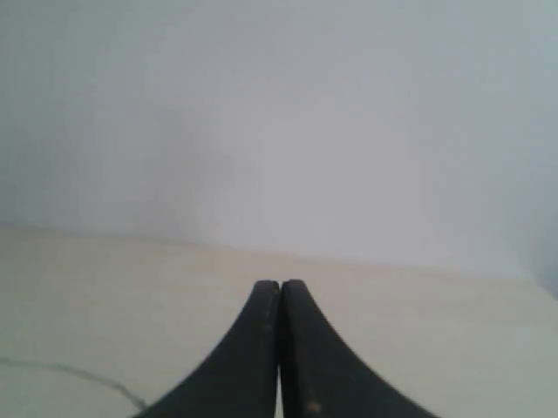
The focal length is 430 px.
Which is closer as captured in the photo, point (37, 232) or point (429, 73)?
point (429, 73)

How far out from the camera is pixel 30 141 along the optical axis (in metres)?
0.705

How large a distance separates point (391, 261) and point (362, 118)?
24.7cm

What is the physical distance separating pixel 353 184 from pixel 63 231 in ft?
1.650

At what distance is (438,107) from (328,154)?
174mm

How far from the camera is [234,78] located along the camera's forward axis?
2.119 feet

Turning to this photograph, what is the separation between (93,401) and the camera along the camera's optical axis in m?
0.405

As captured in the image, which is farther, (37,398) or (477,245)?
(477,245)

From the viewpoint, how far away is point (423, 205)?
2.249 ft

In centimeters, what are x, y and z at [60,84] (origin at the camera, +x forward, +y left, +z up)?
(67.3, 33.7, 16.6)

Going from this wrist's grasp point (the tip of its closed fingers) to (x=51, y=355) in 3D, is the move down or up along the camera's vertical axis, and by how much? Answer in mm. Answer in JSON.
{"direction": "down", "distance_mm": 139}

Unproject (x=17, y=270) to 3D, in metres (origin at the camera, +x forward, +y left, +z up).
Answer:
(0.617, 0.371, -0.112)

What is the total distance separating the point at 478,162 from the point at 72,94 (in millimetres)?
633

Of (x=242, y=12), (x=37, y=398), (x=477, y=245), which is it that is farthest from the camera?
(x=477, y=245)

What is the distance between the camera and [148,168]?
0.703 metres

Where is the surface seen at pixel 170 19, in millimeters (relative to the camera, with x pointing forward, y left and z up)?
(629, 156, 251)

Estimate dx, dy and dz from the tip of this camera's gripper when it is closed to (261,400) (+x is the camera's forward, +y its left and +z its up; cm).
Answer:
(-5.6, 0.4, 0.3)

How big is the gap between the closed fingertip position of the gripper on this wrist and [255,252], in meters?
0.623

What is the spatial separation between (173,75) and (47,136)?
0.772ft

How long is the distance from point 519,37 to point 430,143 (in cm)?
18.2

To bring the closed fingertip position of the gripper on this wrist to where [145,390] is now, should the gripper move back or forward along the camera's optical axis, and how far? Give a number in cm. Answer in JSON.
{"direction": "forward", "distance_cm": 30.3}

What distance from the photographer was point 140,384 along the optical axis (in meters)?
0.430

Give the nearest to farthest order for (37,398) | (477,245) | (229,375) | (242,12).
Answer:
1. (229,375)
2. (37,398)
3. (242,12)
4. (477,245)

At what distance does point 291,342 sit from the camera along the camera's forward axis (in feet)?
0.287

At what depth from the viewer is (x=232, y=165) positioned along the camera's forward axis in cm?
68.9

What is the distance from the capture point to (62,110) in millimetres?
685

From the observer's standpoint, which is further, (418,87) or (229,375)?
(418,87)
